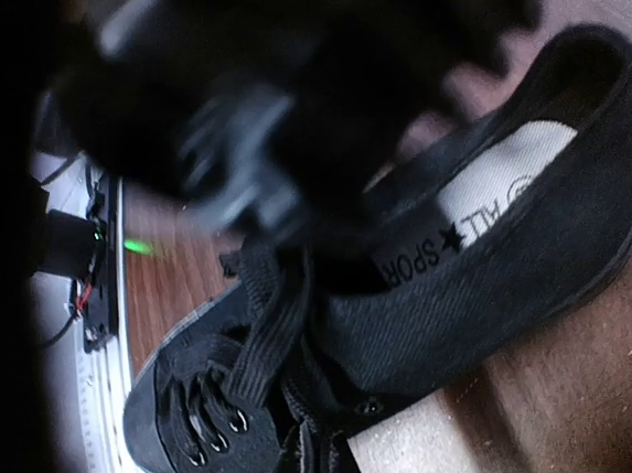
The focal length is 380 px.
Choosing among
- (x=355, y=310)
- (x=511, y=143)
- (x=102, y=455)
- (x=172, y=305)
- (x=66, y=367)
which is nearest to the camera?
(x=355, y=310)

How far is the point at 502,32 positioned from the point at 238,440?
0.656 ft

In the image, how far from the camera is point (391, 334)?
0.08 meters

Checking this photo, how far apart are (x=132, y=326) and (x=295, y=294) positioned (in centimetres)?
23.7

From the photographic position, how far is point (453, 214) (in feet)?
0.38

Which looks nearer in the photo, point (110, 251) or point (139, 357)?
point (139, 357)

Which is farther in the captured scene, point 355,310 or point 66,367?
point 66,367

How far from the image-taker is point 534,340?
10.6 cm

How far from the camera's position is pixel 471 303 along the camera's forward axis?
0.237 feet

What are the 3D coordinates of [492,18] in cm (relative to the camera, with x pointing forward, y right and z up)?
(14.2, 8.3, 10.3)

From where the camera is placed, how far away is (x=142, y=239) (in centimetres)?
29.3

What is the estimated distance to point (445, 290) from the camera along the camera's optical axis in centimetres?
7.3

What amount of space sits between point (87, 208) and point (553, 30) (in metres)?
0.46

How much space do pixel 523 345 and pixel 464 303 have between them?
57mm

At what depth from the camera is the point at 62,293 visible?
41.0cm

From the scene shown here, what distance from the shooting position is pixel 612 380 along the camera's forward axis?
0.09 meters

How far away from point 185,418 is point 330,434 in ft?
0.25

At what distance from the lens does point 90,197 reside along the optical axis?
0.39 metres

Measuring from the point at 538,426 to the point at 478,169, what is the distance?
88mm

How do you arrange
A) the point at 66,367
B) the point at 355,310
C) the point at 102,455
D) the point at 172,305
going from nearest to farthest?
the point at 355,310 → the point at 172,305 → the point at 102,455 → the point at 66,367

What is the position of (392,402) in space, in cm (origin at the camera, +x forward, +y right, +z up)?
(9.1, 2.0, -4.4)

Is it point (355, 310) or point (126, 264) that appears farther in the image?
point (126, 264)

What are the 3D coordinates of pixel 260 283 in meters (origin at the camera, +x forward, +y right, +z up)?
(0.092, -0.014, -0.012)
